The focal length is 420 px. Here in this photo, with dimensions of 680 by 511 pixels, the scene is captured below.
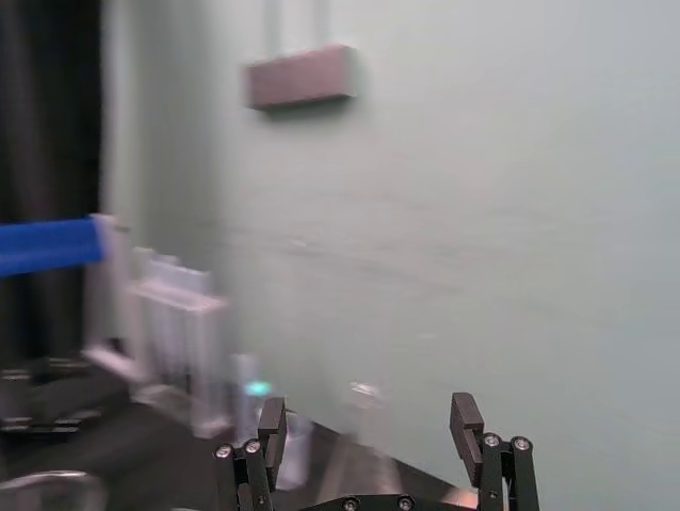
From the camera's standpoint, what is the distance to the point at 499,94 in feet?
1.670

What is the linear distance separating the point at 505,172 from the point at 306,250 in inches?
13.05

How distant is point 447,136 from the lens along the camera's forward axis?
1.811 ft

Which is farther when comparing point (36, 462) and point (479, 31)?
point (479, 31)

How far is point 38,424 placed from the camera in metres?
0.471

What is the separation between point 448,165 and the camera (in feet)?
1.823

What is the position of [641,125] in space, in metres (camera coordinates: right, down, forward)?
(0.311, -0.135, 0.429)

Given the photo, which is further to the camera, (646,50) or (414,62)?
(414,62)

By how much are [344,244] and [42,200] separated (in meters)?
0.856

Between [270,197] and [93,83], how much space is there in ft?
2.018

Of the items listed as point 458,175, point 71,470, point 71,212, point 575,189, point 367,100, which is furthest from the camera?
point 71,212

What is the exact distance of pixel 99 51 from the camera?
0.985m

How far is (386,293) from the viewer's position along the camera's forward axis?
0.618 m

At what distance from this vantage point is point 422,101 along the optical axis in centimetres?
56.6

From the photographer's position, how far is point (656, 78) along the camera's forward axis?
0.418 m

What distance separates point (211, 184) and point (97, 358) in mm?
381

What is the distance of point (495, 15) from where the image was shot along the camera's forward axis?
1.645ft

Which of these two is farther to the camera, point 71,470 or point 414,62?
point 414,62

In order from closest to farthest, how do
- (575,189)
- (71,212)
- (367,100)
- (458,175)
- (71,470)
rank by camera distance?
(71,470) < (575,189) < (458,175) < (367,100) < (71,212)

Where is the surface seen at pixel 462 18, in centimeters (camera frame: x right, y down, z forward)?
(15.3, -29.6, 52.4)

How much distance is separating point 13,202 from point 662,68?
1294mm

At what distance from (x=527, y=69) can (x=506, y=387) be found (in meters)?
0.386

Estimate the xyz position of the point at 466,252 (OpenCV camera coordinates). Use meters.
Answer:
(0.165, -0.004, 0.547)
